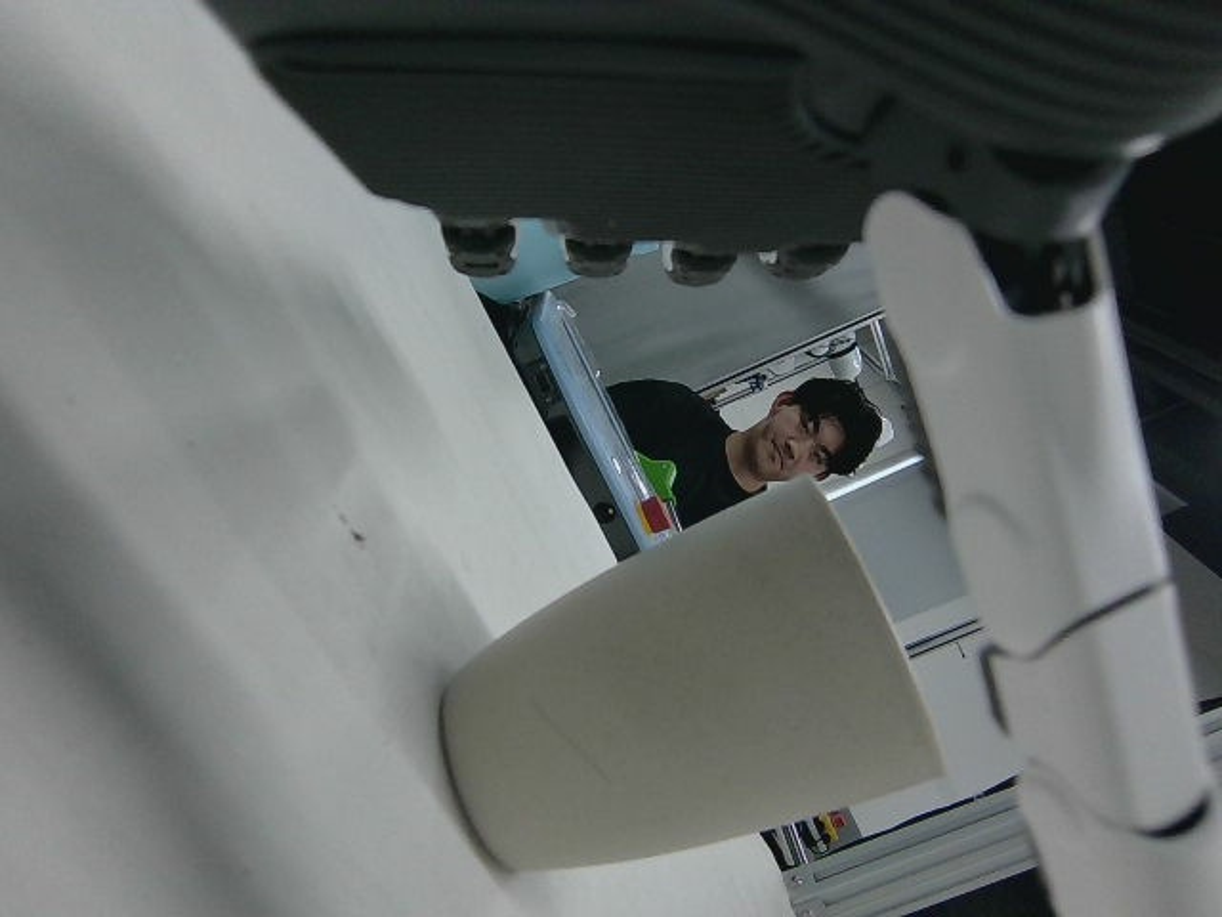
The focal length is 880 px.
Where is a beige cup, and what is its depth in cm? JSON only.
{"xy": [715, 692], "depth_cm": 18.6}
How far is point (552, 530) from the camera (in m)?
0.438
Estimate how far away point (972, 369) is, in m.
0.075
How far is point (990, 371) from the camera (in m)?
0.074
